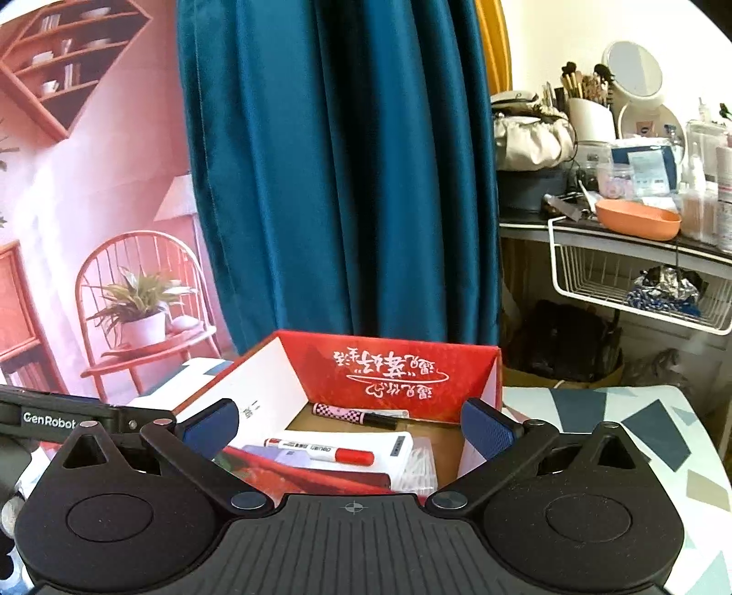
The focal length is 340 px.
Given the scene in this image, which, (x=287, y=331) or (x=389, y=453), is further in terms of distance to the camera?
(x=287, y=331)

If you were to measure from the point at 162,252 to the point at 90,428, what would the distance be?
3.059 ft

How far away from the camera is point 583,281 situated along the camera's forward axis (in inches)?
20.60

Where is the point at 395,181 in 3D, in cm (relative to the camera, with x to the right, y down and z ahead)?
(6.1, -18.8, 43.7)

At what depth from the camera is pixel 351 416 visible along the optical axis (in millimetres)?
450

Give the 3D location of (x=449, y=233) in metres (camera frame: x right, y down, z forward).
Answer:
(0.150, -0.131, 0.496)

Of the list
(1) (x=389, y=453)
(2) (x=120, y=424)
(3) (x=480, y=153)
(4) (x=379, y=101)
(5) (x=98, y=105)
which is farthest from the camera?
(5) (x=98, y=105)

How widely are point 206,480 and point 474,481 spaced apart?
5.5cm

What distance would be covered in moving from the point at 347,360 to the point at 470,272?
239mm

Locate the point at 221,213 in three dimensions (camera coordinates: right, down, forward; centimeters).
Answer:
(-20.6, -17.0, 49.9)

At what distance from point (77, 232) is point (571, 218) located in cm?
111.4

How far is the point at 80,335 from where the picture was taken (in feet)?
2.44

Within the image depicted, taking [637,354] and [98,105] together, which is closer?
[98,105]

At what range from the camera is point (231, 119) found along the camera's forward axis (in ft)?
1.37

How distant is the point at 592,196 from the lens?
1.585 feet

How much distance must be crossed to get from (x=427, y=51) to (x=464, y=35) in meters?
0.11

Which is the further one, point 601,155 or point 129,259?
point 129,259

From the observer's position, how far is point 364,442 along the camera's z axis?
13.18 inches

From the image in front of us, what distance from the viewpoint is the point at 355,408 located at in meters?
0.46

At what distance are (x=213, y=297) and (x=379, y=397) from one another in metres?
0.72

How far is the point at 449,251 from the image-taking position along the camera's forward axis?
50.7 cm

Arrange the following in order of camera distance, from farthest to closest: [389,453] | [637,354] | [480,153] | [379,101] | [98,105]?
[637,354]
[98,105]
[480,153]
[379,101]
[389,453]

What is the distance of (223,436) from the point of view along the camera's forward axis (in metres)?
0.11
